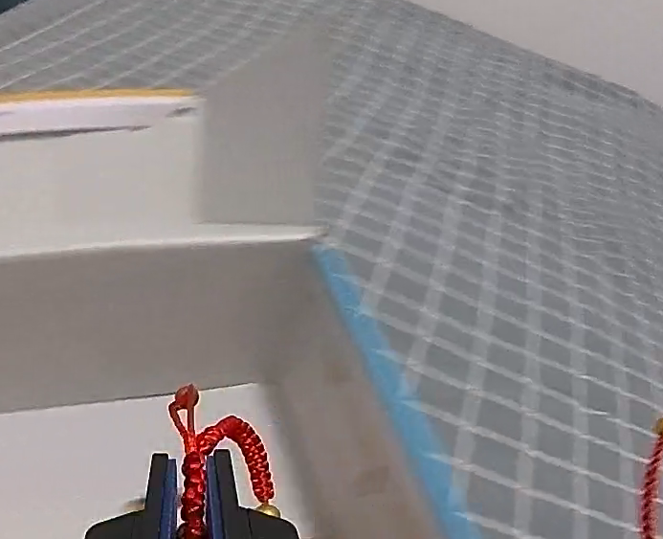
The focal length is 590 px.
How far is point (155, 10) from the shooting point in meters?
0.914

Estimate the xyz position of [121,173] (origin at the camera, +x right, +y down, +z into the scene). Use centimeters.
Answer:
(-17.4, -8.3, 47.0)

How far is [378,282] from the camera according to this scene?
1.653 feet

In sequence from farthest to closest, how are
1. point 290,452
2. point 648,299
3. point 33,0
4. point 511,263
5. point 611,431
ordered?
point 33,0 → point 648,299 → point 511,263 → point 611,431 → point 290,452

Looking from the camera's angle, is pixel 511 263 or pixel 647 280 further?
pixel 647 280

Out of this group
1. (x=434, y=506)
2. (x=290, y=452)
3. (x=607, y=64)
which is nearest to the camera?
(x=434, y=506)

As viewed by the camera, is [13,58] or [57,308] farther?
[13,58]

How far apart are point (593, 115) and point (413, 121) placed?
0.437 meters

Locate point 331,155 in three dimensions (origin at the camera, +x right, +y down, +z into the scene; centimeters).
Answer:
(0.3, -13.1, 67.7)

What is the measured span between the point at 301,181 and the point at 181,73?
52.9 cm

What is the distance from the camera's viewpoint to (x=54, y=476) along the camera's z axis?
280 mm

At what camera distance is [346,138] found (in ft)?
2.367

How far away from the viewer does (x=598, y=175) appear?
2.877 feet

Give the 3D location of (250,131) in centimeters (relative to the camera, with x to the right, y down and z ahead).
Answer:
(-5.3, -9.6, 39.9)

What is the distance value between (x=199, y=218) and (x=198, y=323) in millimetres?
208

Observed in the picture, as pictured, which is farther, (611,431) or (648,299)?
(648,299)

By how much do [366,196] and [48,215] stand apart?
1.064 ft

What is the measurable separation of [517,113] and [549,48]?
0.313 m

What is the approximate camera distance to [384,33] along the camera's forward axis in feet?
3.333

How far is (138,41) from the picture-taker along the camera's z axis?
81.4cm

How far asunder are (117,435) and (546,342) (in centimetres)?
38.1

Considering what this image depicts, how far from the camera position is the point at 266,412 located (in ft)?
1.173

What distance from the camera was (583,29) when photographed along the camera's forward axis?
108.5cm
